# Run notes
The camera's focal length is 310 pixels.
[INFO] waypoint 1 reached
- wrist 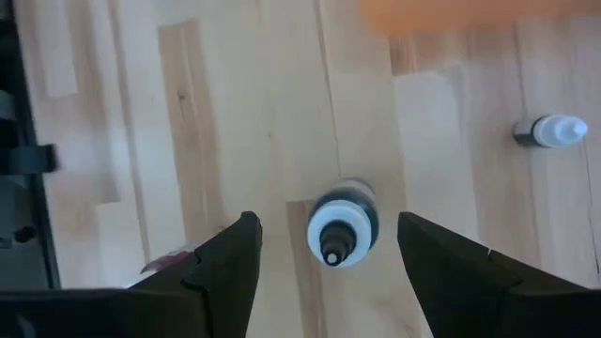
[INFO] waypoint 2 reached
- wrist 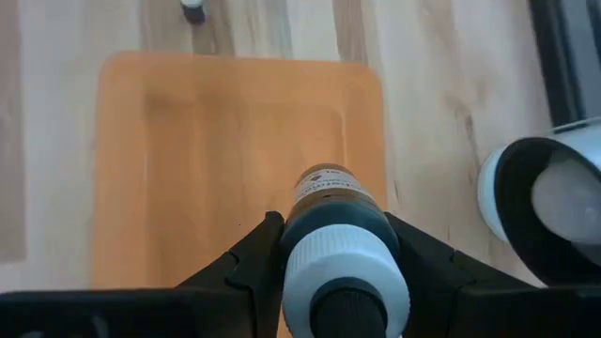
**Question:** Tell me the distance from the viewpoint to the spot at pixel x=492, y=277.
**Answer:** 6.2 cm

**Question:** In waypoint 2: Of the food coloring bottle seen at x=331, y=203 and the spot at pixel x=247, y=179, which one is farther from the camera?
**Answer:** the spot at pixel x=247, y=179

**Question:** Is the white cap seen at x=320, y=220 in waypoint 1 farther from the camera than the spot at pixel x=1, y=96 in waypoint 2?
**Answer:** nope

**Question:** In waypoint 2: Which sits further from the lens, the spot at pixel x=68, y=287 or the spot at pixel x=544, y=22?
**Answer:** the spot at pixel x=544, y=22

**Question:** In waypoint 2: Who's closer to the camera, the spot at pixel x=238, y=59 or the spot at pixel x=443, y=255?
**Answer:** the spot at pixel x=443, y=255

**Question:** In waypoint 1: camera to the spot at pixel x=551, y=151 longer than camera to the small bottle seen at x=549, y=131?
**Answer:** yep

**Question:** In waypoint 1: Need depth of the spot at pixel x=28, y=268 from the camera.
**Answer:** 28.0 cm

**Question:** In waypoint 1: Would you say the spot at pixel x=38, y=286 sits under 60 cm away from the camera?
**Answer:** yep

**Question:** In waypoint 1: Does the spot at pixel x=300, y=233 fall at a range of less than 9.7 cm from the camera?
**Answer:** nope

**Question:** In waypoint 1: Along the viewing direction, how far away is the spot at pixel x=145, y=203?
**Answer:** 25.3 cm

